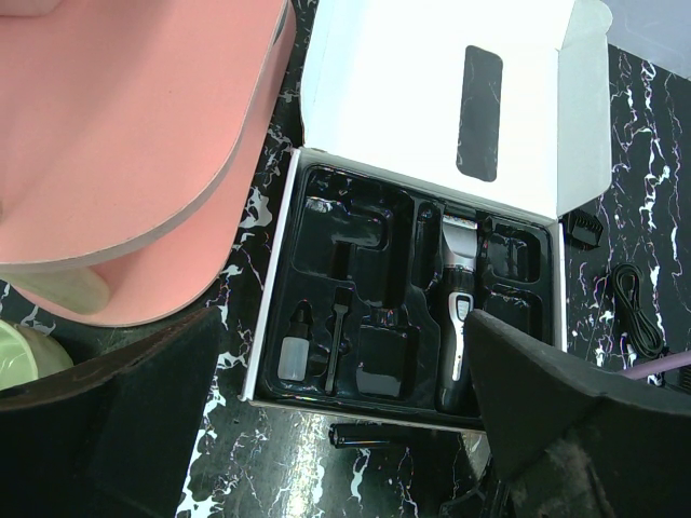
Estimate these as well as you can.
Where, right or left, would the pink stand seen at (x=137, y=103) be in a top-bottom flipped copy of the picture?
left
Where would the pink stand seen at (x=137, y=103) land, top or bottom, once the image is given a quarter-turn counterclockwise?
bottom
